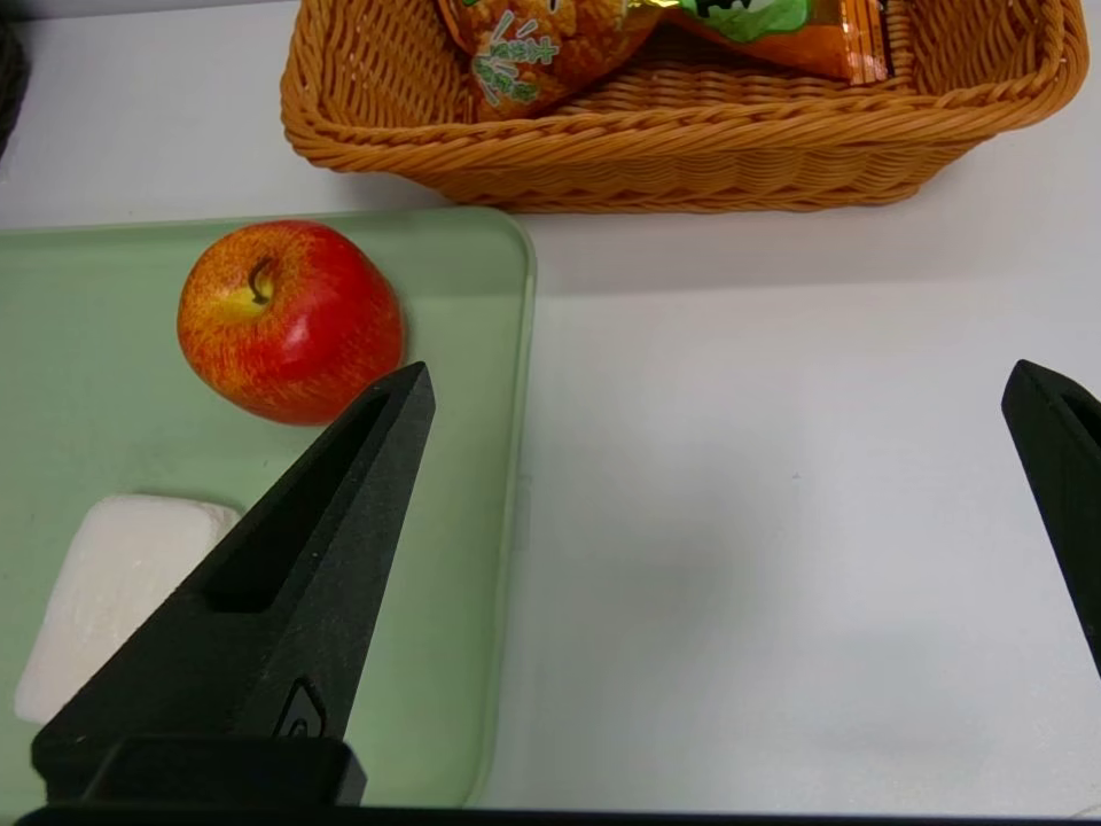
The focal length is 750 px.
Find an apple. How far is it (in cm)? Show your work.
Location: (291, 322)
Endpoints: (208, 384), (365, 256)
Size in pixels = √((365 - 208)² + (384 - 256)²) = 203 px
True size ≈ 7.3 cm
Distance from the camera = focal length × true size / size in pixels = 750 × 7.3 / 203 = 27.0 cm
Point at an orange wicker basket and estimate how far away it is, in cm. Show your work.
Location: (704, 133)
Endpoints: (282, 106), (1062, 106)
Size in pixels = 1062 - 282 = 780 px
True size ≈ 27.8 cm
Distance from the camera = focal length × true size / size in pixels = 750 × 27.8 / 780 = 26.7 cm
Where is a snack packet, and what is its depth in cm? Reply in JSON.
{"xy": [546, 44], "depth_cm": 31.5}
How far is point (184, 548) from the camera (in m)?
0.28
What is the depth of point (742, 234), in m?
0.34
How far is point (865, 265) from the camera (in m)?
0.33
